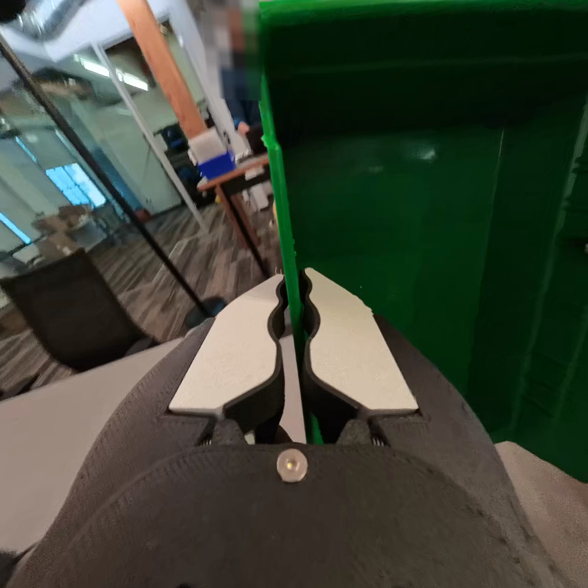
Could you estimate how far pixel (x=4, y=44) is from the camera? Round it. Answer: 1.10 m
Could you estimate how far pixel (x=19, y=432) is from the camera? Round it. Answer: 0.71 m
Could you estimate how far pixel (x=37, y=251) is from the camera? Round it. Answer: 4.62 m
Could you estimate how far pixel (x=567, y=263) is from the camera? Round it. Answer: 0.17 m
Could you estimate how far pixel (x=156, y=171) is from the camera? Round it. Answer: 4.56 m
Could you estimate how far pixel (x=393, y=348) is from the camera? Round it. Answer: 0.08 m
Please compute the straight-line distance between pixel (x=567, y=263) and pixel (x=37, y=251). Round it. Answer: 6.73 m
